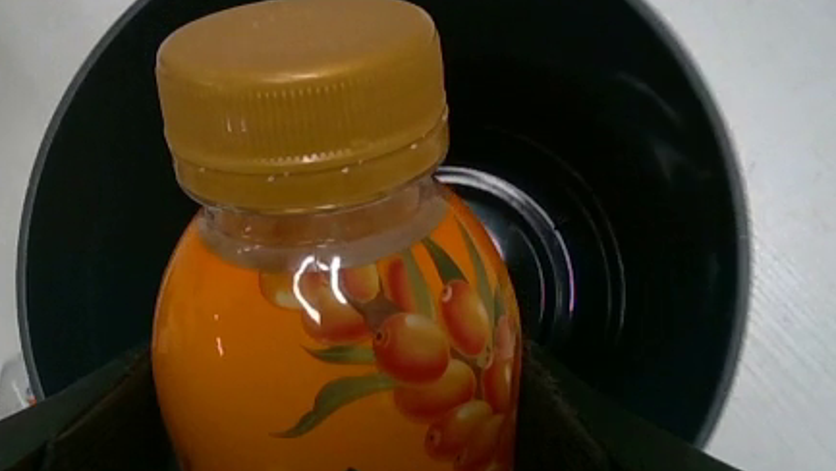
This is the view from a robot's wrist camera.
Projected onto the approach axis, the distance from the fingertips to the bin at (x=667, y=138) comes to 3.1 inches.
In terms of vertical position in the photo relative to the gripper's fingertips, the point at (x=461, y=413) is further down.
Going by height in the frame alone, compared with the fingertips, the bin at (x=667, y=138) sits higher.
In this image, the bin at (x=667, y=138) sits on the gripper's right.
